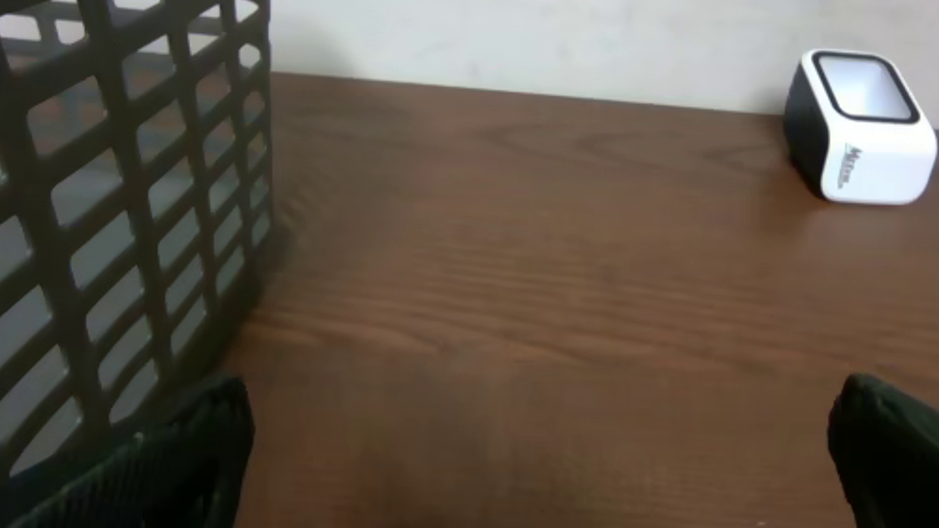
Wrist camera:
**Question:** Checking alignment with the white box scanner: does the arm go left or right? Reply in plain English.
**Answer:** Right, judging by the image.

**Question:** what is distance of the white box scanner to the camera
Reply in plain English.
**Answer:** Looks like 45.7 centimeters.

